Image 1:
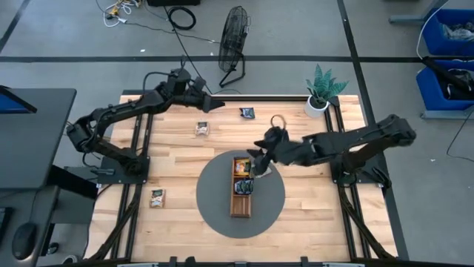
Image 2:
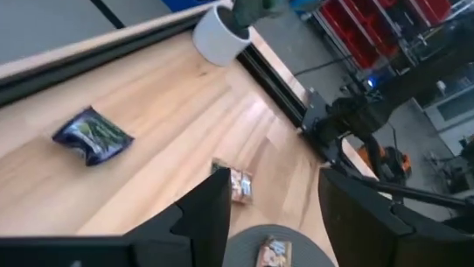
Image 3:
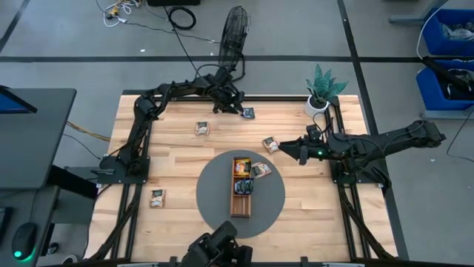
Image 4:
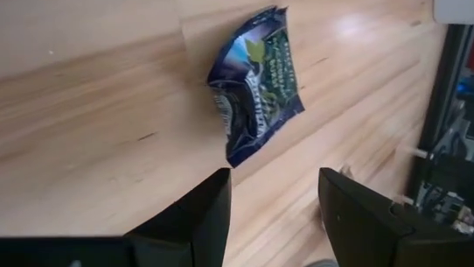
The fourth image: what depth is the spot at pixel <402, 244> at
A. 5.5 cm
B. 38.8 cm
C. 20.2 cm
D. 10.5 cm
A.
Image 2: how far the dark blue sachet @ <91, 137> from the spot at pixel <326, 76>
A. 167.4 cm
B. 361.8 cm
B.
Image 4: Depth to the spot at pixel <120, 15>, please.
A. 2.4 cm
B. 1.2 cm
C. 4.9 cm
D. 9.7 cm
D.
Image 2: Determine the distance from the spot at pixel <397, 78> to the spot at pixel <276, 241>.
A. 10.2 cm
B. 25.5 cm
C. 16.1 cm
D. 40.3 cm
D.
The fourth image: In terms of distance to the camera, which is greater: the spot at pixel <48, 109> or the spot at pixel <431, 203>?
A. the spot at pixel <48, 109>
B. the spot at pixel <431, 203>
B.
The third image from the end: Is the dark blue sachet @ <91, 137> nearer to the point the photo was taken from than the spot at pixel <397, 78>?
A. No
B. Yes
B.
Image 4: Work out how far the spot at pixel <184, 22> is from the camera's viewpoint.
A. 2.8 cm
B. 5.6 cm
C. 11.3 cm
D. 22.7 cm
C.
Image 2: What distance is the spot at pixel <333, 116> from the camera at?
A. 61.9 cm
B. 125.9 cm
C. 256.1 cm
A.
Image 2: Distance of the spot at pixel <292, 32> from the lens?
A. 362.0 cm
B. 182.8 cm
A.
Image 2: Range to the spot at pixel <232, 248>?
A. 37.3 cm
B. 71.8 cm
A.
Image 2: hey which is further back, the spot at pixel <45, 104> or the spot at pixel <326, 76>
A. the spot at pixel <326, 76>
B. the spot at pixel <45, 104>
A.
